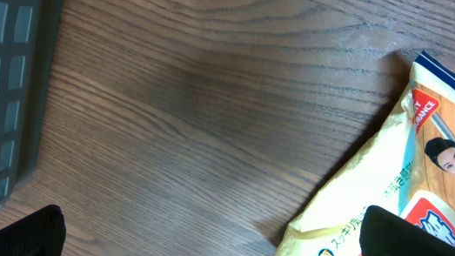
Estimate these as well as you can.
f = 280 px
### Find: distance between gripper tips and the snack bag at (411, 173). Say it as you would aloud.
Sixteen centimetres

